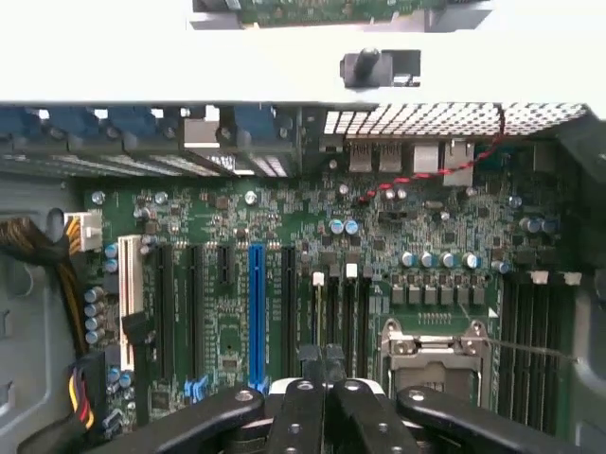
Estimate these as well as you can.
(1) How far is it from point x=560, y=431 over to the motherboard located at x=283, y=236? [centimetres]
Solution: 22.5cm
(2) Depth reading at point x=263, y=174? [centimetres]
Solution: 22.1cm
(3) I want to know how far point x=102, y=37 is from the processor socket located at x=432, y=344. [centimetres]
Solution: 23.5cm
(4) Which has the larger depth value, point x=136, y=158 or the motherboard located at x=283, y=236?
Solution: the motherboard located at x=283, y=236
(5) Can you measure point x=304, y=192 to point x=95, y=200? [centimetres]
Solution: 13.7cm
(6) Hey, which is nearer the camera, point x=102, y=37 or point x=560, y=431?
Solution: point x=102, y=37
